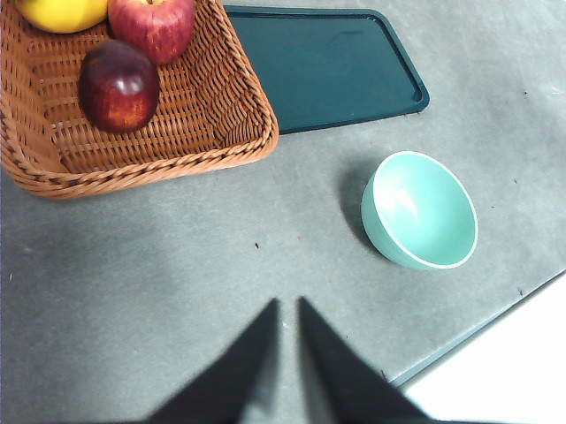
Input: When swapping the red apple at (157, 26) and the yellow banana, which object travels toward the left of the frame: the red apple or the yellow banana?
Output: the red apple
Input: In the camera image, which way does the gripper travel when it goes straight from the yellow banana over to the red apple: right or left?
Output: right
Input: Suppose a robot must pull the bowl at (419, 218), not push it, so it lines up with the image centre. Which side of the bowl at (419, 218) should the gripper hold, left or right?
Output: left
